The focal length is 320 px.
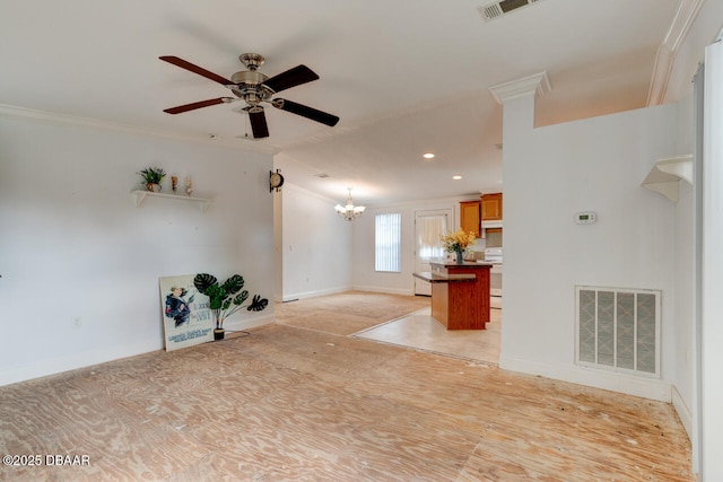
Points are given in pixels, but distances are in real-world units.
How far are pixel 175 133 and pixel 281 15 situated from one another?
2.66m

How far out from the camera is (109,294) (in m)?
3.59

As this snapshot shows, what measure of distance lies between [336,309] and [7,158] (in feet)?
15.8

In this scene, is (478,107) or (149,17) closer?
(149,17)

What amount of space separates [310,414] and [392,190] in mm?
5787

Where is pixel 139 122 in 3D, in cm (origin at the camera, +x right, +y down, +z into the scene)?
(-249, -133, 364)

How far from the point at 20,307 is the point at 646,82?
20.6ft

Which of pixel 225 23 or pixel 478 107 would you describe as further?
pixel 478 107

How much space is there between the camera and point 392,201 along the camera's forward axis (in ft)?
27.8

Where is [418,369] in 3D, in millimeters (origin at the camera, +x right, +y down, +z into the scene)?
(565, 1275, 3215)

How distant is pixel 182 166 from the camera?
4215 mm

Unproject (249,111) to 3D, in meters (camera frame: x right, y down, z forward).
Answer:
(-0.90, -1.04, 2.61)

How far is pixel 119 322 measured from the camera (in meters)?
3.66

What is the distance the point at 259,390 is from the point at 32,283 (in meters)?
2.49

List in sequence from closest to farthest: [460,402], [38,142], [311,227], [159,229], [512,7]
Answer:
1. [512,7]
2. [460,402]
3. [38,142]
4. [159,229]
5. [311,227]

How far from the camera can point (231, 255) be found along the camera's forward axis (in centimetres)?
468

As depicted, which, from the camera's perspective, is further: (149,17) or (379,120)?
(379,120)

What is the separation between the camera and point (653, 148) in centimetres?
255

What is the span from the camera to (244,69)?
277 centimetres

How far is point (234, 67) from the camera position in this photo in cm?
271

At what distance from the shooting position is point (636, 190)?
2.62 meters

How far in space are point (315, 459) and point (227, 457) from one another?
1.70 feet

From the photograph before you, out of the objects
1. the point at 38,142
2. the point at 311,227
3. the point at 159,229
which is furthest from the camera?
the point at 311,227
